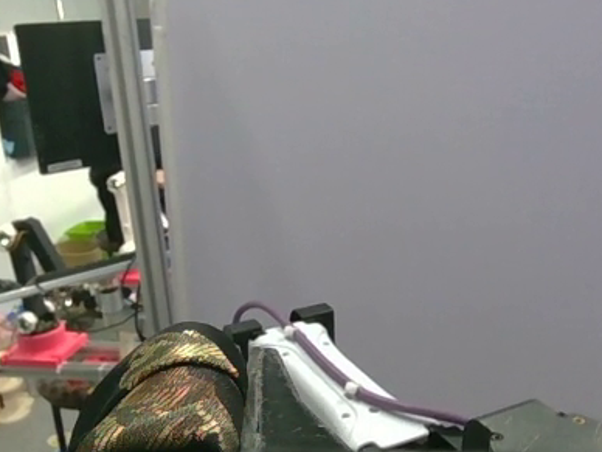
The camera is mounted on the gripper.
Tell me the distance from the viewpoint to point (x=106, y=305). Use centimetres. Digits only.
139.2
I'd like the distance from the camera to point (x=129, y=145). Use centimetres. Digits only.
87.1
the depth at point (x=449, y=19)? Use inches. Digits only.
29.6
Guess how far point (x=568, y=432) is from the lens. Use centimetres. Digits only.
27.5
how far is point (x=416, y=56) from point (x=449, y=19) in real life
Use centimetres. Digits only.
5.1
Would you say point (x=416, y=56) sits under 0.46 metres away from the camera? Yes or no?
no
